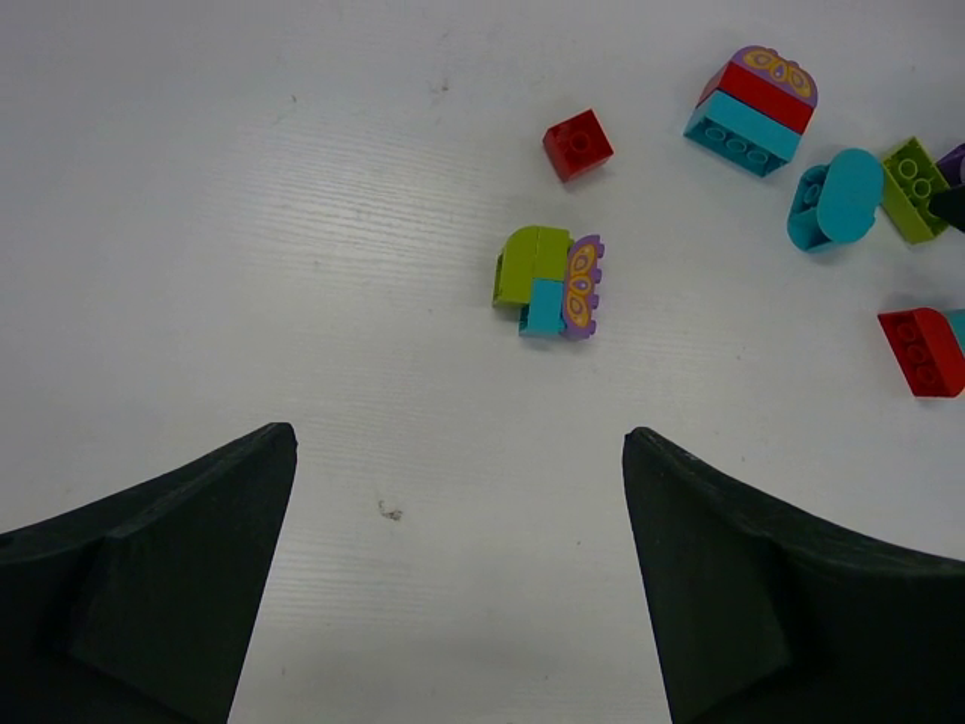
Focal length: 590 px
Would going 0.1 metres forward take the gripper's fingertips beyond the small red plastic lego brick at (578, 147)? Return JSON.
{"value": false}
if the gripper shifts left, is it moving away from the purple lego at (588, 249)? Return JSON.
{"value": true}
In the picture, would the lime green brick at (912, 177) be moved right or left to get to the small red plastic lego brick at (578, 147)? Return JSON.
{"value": "left"}
